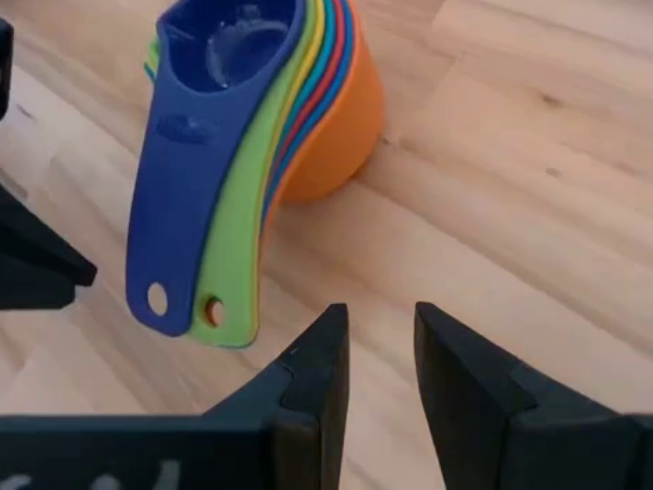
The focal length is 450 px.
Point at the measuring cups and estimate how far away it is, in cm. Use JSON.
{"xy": [266, 103], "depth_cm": 13.8}
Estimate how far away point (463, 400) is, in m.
0.075
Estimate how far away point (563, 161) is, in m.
0.171
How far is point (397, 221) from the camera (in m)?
0.188
